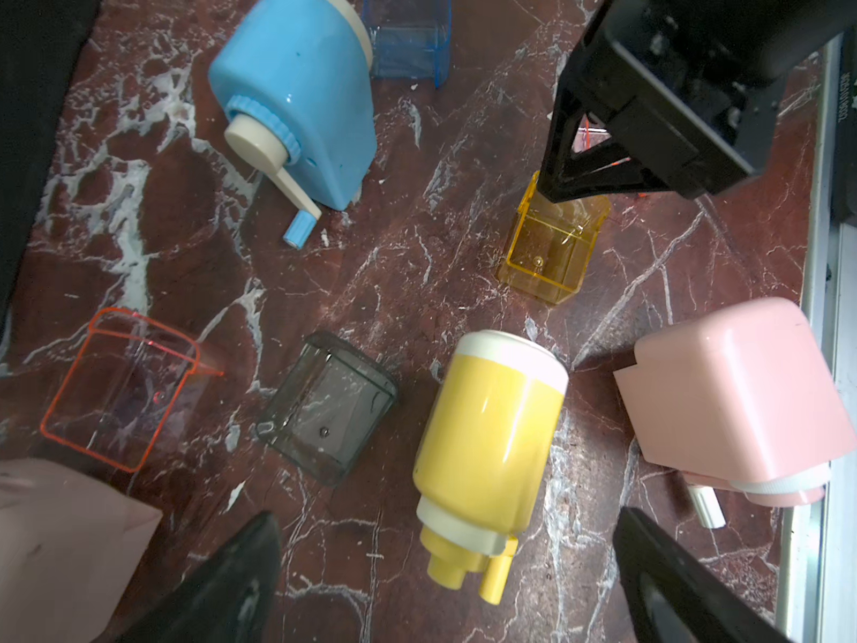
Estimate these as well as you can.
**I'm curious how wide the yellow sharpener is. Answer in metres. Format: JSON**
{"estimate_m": 0.046}

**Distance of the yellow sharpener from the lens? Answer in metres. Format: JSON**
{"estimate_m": 0.127}

